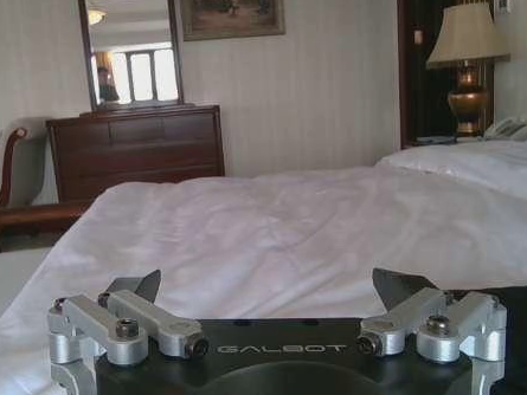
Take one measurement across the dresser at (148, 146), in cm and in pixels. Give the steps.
Actual size ≈ 113.8 cm
Endpoints: (54, 161), (220, 135)
Apparent size = √((220 − 54)² + (161 − 135)²) = 168 px
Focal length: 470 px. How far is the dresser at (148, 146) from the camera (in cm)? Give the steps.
Depth = focal length × actual size / apparent size = 470 × 113.8 / 168 = 318.4 cm
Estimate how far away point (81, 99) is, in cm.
356.5
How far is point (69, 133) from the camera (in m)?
3.135
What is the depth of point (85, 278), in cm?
82.2
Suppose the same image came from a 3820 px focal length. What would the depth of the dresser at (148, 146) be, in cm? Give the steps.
Depth = focal length × actual size / apparent size = 3820 × 113.8 / 168 = 2587.6 cm
